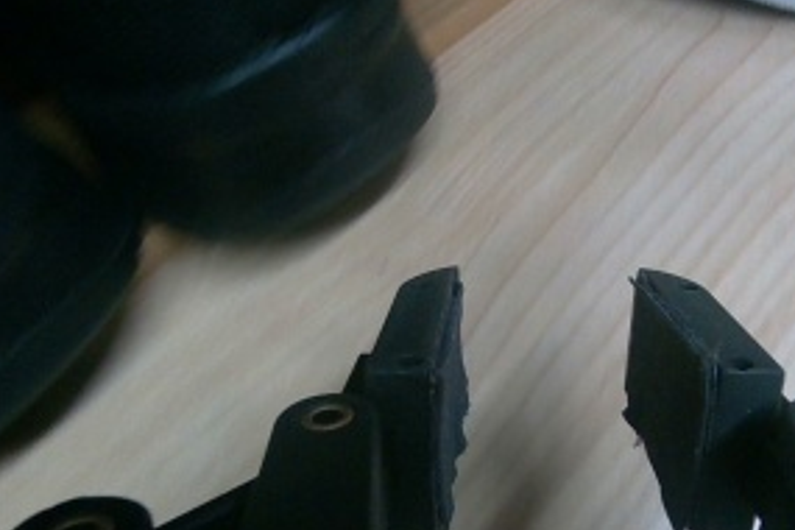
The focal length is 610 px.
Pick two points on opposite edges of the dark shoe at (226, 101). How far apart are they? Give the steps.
Real span ≈ 8.0 cm
Endpoints: (62, 101), (433, 101)
Span in pixels = 433 - 62 = 371 px
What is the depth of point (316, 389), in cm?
14.2
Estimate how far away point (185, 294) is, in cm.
15.5
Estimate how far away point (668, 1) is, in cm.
21.0
